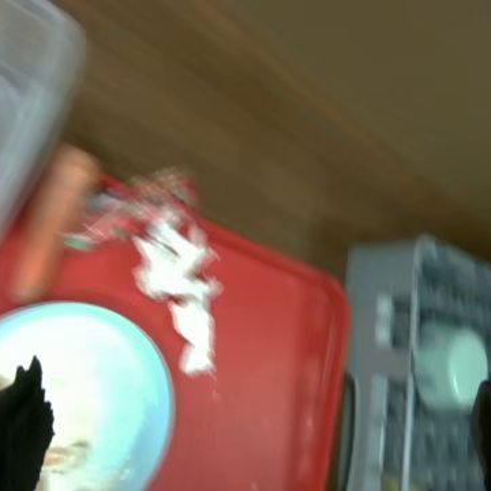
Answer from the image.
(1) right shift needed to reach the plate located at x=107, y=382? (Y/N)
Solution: N
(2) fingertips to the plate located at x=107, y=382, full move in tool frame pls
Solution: 0.132 metres to the left, 0.199 metres down and 0.217 metres forward
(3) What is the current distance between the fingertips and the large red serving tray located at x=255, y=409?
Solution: roughly 0.403 metres
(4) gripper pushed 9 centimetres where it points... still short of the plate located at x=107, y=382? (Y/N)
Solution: Y
